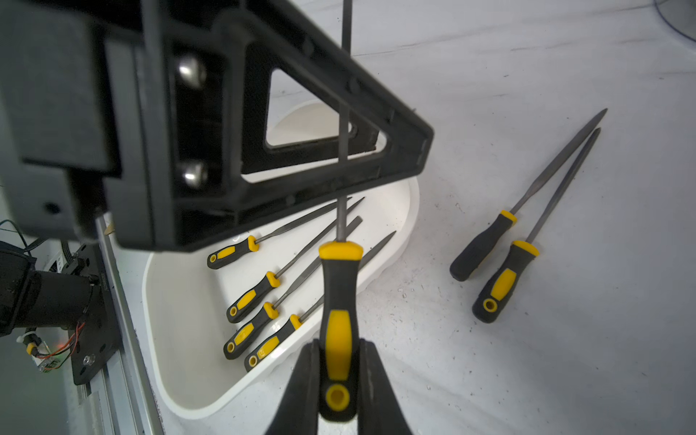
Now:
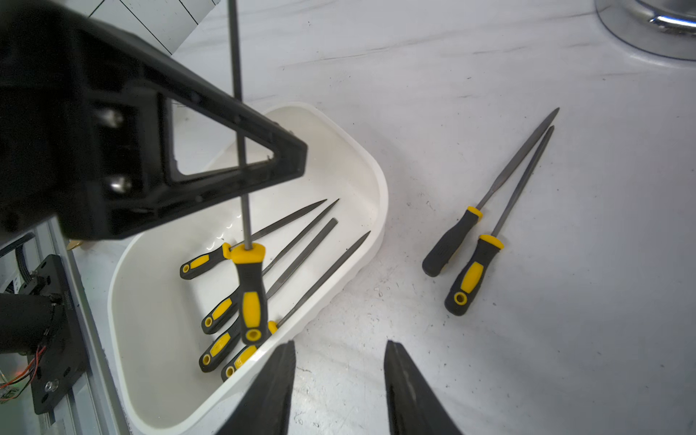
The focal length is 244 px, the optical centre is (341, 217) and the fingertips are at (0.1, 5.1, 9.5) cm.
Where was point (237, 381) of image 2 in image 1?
[261, 372]
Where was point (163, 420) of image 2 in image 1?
[191, 401]
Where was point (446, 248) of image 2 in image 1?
[477, 253]
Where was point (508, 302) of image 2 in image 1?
[542, 312]
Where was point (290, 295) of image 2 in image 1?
[313, 290]
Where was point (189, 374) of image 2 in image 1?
[214, 359]
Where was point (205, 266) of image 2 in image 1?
[231, 258]
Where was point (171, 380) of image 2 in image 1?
[198, 364]
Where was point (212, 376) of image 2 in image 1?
[236, 363]
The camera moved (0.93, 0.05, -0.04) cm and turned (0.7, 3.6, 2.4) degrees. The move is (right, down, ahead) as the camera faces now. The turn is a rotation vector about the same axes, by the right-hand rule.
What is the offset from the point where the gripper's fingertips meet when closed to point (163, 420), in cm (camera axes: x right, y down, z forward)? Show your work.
Same point in image 1: (191, 401)
Lens distortion: small
Without the rotation = (191, 401) rotated by (-0.7, -3.6, -2.4) degrees = (176, 420)
Shift in x = 176 - 163 = 13 px
Pixels from centre = 176 - 341 = -165 px
Depth = (focal length * move right - pixels from centre * move ahead) / shift = (244 * 0.93 - (-165) * (-0.04)) / 13 = (226.92 - 6.6) / 13 = 220.32 / 13 = 16.9 cm
Right of the camera ≈ -12.4 cm
Down from the camera ≈ 13.2 cm
Offset = (right, down, depth) - fingertips = (-12.4, 13.2, 16.9) - (0.1, 5.1, 9.5) = (-12.5, 8.1, 7.4) cm
Between the fingers? no
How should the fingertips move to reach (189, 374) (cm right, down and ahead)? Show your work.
Same point in image 1: (214, 359)
Lens distortion: small
Without the rotation = (214, 359) rotated by (-0.7, -3.6, -2.4) degrees = (199, 374)
Shift in x = 199 - 189 = 10 px
Pixels from centre = 199 - 341 = -142 px
Depth = (focal length * move right - pixels from centre * move ahead) / shift = (244 * 0.93 - (-142) * (-0.04)) / 10 = (226.92 - 5.68) / 10 = 221.24 / 10 = 22.1 cm
Right of the camera ≈ -13.7 cm
Down from the camera ≈ 13.3 cm
Offset = (right, down, depth) - fingertips = (-13.7, 13.3, 22.1) - (0.1, 5.1, 9.5) = (-13.8, 8.2, 12.6) cm
Between the fingers? no
